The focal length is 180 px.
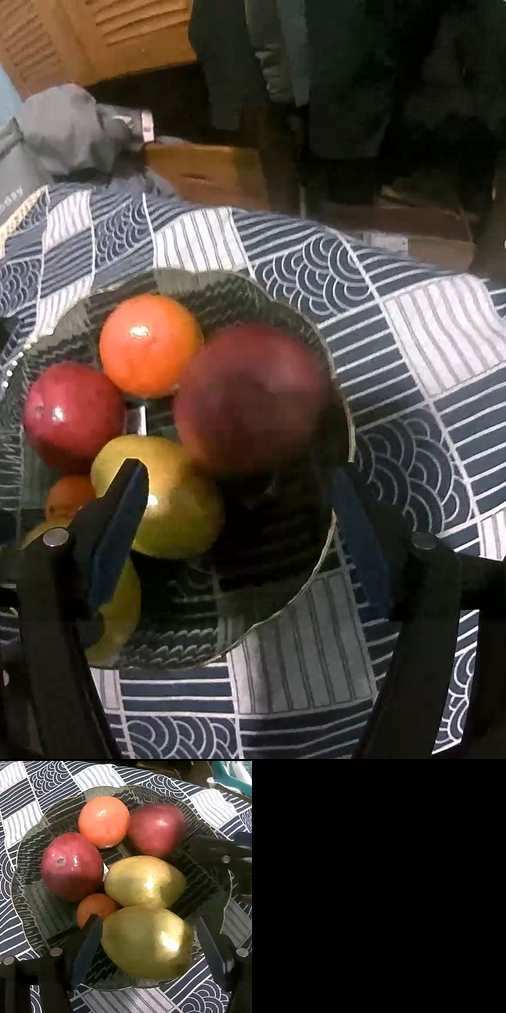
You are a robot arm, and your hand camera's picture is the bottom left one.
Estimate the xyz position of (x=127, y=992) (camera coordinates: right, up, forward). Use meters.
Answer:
(-0.002, -0.115, 0.166)

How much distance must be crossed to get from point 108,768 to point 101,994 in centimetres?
33.4

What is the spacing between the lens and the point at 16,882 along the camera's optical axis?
18.0cm

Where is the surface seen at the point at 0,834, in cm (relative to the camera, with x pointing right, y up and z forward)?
(-21.0, 7.7, 22.3)

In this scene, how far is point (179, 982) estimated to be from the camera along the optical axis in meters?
0.173

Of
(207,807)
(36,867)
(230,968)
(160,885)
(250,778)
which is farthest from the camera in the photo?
(250,778)

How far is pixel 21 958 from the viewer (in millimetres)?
166

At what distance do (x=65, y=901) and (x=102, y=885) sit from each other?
5.4 cm

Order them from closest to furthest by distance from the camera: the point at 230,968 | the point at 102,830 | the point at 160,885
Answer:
the point at 230,968, the point at 160,885, the point at 102,830

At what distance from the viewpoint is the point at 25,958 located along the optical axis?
6.60 inches

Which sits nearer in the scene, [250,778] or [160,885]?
[160,885]

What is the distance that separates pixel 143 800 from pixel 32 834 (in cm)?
16.4

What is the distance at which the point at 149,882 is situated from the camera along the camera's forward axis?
0.160 meters

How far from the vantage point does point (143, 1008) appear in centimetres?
15.7

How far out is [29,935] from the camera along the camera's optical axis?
150 millimetres

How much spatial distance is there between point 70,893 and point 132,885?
6.3 centimetres

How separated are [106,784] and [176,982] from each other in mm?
302

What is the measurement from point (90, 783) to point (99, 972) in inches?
10.63

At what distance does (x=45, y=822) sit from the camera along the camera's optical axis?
0.221 metres

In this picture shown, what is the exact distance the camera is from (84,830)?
0.190 m

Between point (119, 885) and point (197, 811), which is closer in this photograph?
point (119, 885)

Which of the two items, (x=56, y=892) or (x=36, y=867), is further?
(x=36, y=867)

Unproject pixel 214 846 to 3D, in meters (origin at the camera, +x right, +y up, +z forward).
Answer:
(0.058, 0.026, 0.103)
